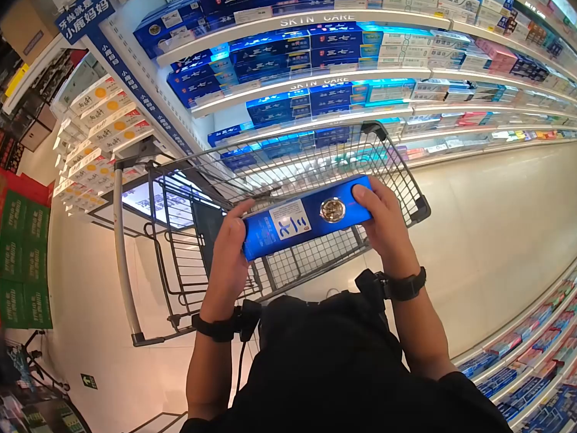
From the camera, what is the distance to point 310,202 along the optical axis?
0.958 ft

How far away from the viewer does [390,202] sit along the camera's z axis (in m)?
0.293

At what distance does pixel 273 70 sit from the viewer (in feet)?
2.031

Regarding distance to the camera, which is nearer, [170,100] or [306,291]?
[170,100]

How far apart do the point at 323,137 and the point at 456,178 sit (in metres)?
0.924

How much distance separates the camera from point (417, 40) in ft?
1.723

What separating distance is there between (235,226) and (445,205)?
1465 millimetres

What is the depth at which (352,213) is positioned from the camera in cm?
29.8

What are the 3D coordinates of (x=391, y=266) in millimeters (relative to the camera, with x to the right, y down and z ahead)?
(141, 68, 296)

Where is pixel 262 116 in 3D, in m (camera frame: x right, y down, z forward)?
(-0.099, -0.371, 0.816)

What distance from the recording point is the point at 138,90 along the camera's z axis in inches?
17.83

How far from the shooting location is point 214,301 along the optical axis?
29.1 centimetres

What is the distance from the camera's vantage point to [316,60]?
604 millimetres

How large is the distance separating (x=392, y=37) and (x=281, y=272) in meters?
0.927

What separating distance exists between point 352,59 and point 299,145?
51.1 cm

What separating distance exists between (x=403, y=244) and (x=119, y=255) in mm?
581

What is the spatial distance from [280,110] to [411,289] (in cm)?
74.0

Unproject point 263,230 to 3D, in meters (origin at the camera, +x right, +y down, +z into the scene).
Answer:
(-0.032, 0.017, 0.299)

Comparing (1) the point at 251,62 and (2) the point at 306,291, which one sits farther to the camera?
(2) the point at 306,291

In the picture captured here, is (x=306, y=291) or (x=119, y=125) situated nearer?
(x=119, y=125)

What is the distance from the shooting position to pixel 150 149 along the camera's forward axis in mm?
753
